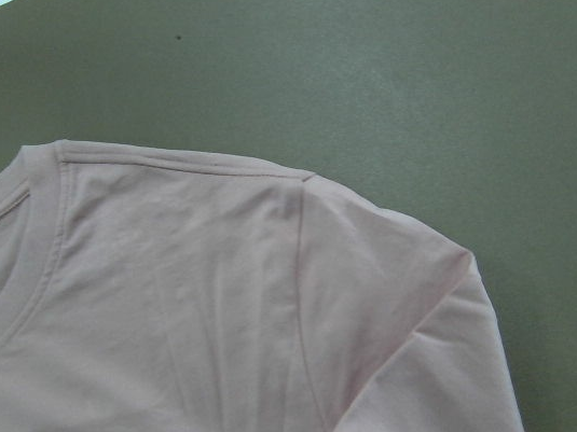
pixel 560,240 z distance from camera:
0.206 meters
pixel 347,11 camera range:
0.258 meters
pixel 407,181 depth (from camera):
0.224 meters
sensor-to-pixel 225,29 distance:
0.267 meters
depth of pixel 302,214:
0.226 meters
